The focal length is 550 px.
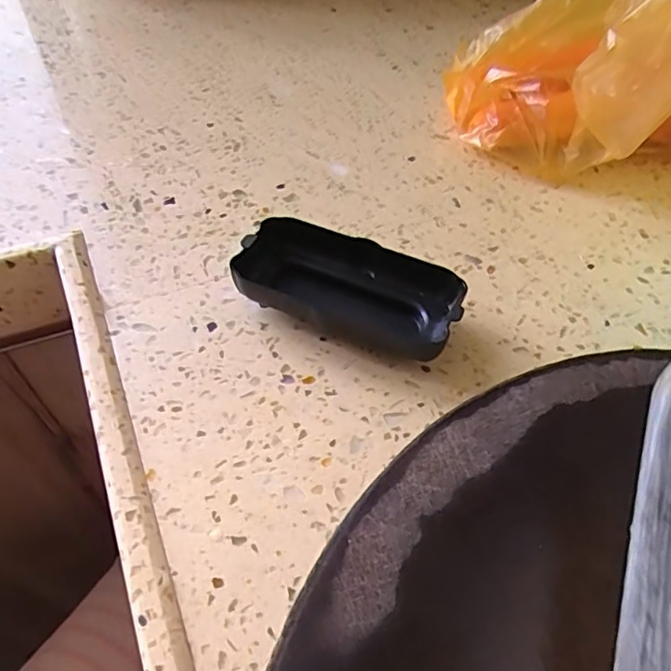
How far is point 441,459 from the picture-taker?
7.47 inches

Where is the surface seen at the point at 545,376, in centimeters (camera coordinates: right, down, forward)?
(8.2, 1.6, 21.3)

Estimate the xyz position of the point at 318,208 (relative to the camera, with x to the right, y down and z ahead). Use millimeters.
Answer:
(-10, -79, 340)

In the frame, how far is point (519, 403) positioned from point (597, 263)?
0.510ft

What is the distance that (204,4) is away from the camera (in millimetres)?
522

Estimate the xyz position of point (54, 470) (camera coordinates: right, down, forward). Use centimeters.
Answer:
(-25.1, 12.1, 49.0)

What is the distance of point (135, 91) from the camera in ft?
1.379

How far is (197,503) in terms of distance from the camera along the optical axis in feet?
0.729

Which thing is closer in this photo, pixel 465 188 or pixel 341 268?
pixel 341 268

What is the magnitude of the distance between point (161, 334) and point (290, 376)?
0.070 meters

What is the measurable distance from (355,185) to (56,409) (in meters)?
0.291

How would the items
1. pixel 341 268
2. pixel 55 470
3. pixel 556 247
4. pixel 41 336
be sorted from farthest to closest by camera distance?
1. pixel 55 470
2. pixel 41 336
3. pixel 556 247
4. pixel 341 268

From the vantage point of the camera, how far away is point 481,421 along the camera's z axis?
7.88 inches

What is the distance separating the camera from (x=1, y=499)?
497 millimetres

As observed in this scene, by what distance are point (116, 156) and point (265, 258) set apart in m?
0.156

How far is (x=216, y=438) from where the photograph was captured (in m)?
0.240

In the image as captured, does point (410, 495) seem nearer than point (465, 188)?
Yes

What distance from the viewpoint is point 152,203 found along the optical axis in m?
0.336

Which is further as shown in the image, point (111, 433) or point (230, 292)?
point (230, 292)

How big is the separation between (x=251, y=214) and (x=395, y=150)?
0.117 meters

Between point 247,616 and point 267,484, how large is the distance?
1.96 inches

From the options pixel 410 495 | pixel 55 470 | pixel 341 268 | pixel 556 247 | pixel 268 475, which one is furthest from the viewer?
pixel 55 470

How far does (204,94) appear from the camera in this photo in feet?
1.377
